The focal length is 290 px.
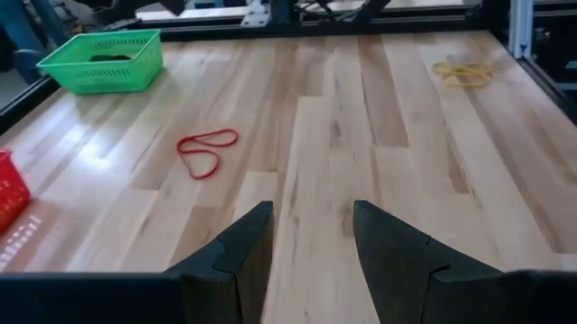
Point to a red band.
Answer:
(206, 154)

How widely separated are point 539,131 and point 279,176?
0.29 metres

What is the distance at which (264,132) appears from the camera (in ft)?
1.18

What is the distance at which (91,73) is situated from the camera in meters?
0.42

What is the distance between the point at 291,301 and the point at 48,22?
3.57m

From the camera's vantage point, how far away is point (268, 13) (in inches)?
22.83

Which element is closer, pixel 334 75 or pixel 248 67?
pixel 334 75

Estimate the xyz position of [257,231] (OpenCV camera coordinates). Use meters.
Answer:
(-0.009, 0.018, 0.077)

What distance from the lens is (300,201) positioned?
0.28 m

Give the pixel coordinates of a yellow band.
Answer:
[462, 73]

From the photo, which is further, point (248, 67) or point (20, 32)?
point (20, 32)

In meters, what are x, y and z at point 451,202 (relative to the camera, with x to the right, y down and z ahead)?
(0.148, 0.034, 0.267)

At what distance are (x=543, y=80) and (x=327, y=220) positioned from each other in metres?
0.37

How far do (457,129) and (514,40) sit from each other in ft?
0.77

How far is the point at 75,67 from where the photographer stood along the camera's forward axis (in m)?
0.42

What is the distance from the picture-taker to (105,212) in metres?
0.29

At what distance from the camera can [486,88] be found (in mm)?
386

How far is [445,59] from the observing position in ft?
1.46
